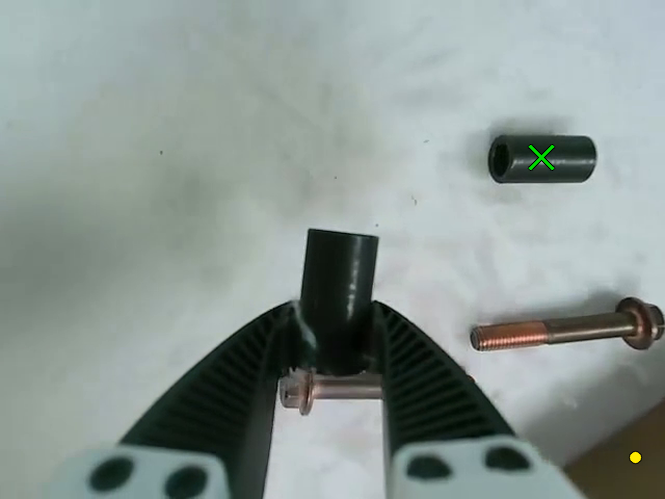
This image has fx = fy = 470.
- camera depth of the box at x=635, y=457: 178 mm
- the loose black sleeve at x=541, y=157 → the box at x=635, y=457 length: 120 mm
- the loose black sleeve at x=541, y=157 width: 16 mm
